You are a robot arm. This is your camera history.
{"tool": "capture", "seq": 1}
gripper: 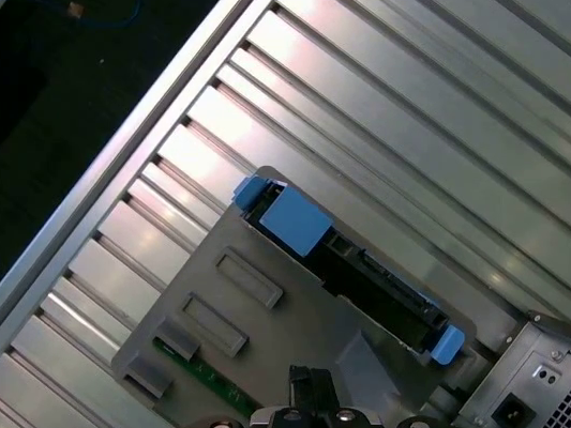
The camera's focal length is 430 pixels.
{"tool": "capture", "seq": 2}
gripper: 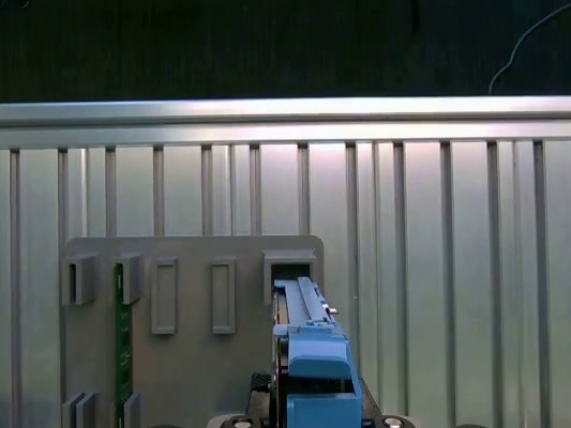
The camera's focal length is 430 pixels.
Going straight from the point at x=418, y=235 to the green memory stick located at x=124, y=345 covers 0.249 meters.
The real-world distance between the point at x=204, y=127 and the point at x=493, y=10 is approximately 1.167 meters.
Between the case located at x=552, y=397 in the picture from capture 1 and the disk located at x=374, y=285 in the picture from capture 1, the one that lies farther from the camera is the case.
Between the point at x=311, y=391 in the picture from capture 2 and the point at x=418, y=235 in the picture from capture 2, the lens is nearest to the point at x=311, y=391 in the picture from capture 2.
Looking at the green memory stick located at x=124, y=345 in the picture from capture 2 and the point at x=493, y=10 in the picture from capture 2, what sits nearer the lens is the green memory stick located at x=124, y=345 in the picture from capture 2.
